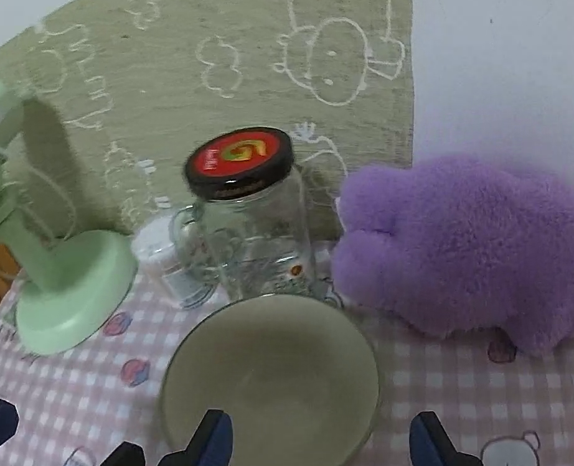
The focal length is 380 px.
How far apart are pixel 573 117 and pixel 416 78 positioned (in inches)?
4.89

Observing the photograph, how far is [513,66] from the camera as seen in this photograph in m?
0.221

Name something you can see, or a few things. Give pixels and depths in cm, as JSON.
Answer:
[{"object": "fluffy purple plush toy", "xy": [473, 251], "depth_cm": 22.9}, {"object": "pale greenish bowl", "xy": [271, 388], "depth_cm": 23.1}]

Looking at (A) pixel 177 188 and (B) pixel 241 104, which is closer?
(B) pixel 241 104

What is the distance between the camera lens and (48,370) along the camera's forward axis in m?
0.317

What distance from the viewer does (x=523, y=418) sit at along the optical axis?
0.674 feet

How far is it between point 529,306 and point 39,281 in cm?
46.1

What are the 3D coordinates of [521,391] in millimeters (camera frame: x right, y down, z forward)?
(169, 106, 221)

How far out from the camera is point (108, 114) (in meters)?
0.337

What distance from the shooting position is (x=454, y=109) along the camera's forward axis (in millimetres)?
260

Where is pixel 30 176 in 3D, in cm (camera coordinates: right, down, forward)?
(-33.2, -9.4, 41.8)

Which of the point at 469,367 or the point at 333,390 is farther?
the point at 469,367

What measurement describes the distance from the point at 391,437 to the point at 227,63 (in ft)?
0.984

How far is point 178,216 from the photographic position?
276 millimetres

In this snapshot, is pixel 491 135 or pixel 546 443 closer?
pixel 546 443

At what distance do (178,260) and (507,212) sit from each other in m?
0.245

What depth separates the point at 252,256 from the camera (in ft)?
0.843

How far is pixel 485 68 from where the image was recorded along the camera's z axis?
0.230 metres
